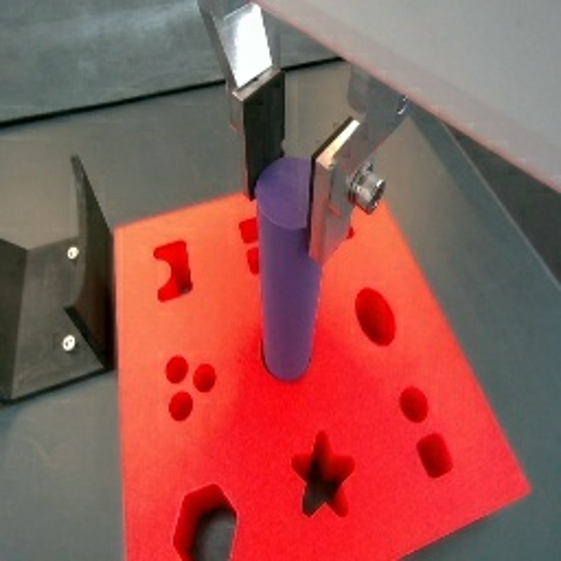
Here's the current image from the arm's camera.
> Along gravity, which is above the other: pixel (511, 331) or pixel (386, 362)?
It's pixel (386, 362).
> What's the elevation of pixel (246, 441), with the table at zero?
It's 4.9 centimetres up.
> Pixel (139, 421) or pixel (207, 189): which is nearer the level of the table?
It's pixel (207, 189).
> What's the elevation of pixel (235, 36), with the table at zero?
Its height is 20.2 centimetres.
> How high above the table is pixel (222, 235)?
It's 4.8 centimetres up.
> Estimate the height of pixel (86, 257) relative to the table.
It's 5.5 centimetres up.
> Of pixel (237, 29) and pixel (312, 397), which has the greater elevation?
It's pixel (237, 29).
